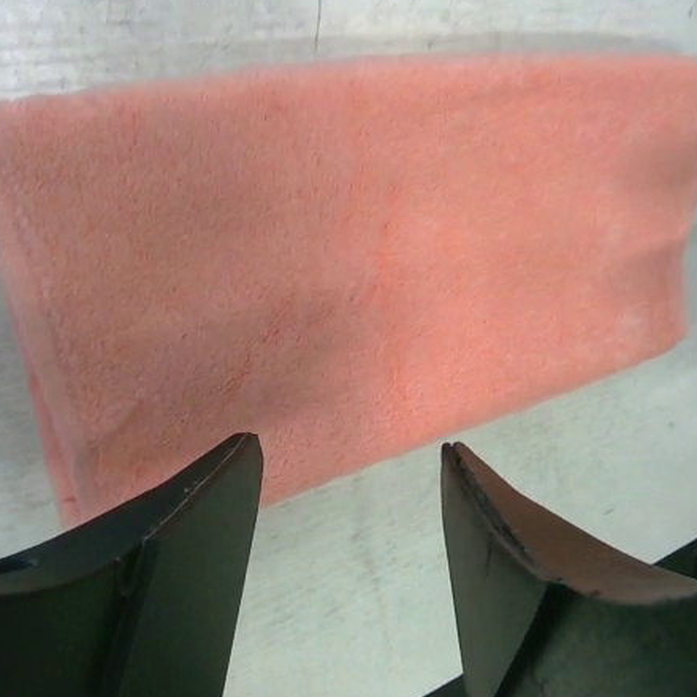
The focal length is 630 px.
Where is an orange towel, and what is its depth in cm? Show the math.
Position in the image: (349, 262)
Edge pixels: (337, 65), (385, 456)
Size in the image = √((385 − 337)² + (456 − 65)²) = 394 px
Physical size ≈ 12.8 cm
Distance = focal length × physical size / size in the image = 630 × 12.8 / 394 = 20.5 cm
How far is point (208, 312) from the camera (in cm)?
17.9
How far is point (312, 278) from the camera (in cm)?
18.8
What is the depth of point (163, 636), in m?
0.083
